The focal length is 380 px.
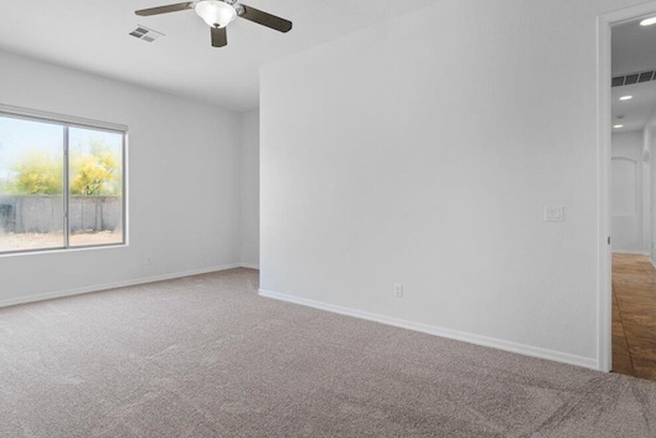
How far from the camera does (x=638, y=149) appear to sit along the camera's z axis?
870 centimetres

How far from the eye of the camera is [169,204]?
618 centimetres

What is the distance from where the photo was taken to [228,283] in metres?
5.75

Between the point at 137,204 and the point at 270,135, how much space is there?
2.47 meters

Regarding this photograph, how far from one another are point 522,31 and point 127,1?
333cm

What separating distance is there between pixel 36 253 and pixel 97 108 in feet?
6.79

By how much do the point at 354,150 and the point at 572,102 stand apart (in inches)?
77.7

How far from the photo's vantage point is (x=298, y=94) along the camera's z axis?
4517 mm

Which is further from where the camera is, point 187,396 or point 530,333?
point 530,333

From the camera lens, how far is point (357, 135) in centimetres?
399

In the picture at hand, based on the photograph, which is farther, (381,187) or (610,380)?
(381,187)

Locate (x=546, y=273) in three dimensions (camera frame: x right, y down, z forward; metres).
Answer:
(1.65, 0.41, 2.91)

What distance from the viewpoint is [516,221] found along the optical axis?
9.96 feet

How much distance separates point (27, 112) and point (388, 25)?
4413 mm

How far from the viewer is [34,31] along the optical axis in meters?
3.88

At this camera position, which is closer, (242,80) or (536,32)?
(536,32)

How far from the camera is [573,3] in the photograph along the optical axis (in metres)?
2.74

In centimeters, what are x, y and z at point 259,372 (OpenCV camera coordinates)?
(-47, 106, 268)

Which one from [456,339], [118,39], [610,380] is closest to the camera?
[610,380]

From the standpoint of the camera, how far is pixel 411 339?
11.0 ft

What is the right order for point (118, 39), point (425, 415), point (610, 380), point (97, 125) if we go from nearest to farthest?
point (425, 415)
point (610, 380)
point (118, 39)
point (97, 125)

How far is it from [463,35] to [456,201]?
4.68 ft

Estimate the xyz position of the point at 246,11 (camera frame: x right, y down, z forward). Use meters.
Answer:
(-0.62, -1.56, 2.84)
